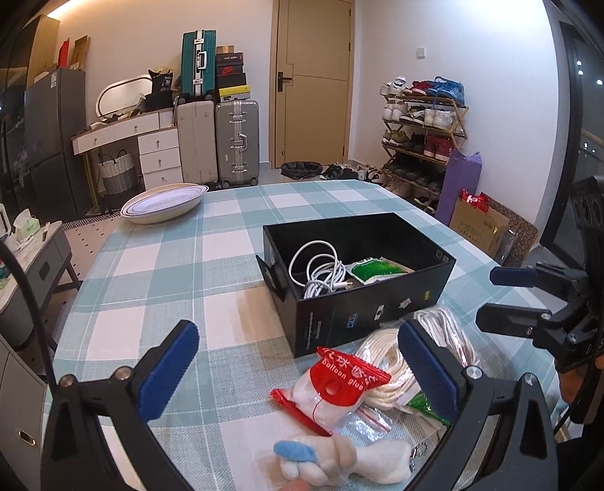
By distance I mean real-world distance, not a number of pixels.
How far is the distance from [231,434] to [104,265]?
1.065 ft

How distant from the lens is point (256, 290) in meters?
0.271

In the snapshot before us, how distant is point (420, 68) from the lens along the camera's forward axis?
136.5 centimetres

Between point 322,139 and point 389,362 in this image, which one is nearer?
point 389,362

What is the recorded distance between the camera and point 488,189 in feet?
3.825

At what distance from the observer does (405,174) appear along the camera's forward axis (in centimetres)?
161.6

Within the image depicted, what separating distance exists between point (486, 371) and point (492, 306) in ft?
0.438

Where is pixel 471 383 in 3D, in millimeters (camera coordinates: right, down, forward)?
(56, 44, 53)

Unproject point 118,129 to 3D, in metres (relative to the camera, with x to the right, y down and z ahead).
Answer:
(-1.420, -0.920, 1.270)

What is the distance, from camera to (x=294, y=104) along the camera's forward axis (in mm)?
2147

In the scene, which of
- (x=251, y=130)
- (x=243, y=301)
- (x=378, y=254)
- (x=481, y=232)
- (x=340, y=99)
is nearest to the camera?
(x=243, y=301)

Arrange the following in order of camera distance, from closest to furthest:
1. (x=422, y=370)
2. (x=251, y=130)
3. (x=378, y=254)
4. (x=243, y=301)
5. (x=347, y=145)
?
(x=422, y=370) → (x=243, y=301) → (x=378, y=254) → (x=251, y=130) → (x=347, y=145)

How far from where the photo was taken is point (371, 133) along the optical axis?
223.1cm

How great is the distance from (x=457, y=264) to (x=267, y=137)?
7.598ft

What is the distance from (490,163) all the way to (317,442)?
1.683 metres

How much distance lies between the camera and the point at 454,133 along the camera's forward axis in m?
1.186

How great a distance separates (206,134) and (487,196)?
2.052 metres

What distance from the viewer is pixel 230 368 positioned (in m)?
0.181

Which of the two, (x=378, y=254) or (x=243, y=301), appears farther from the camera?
(x=378, y=254)

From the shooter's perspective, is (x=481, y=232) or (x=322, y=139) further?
(x=322, y=139)

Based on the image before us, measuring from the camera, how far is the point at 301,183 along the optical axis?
628 mm

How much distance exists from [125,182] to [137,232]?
1700 millimetres

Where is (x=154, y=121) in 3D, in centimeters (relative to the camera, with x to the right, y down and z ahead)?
(-112.5, -96.5, 139.1)
